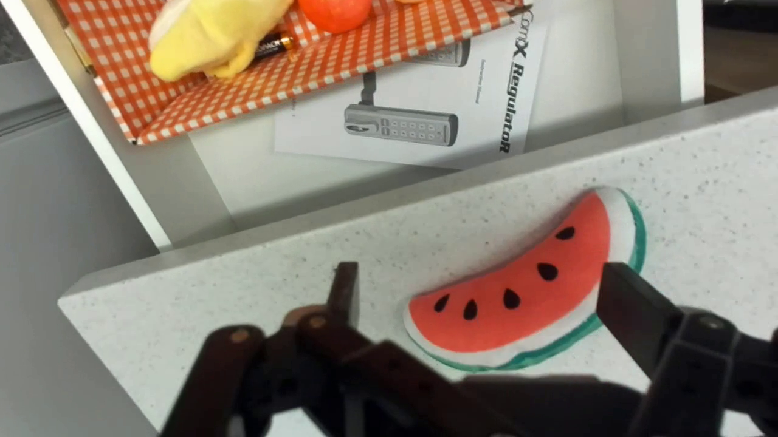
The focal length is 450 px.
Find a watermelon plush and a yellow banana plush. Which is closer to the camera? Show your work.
Watermelon plush: pixel (501, 320), depth ≈ 21.5 cm
Yellow banana plush: pixel (206, 34), depth ≈ 29.3 cm
Comparison: 21.5 < 29.3
Closer to the camera: watermelon plush
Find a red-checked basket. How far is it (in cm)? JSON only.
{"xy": [160, 110], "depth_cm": 32.3}
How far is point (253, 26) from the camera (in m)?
0.308
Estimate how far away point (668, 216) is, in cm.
23.1
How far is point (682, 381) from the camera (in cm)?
8.6
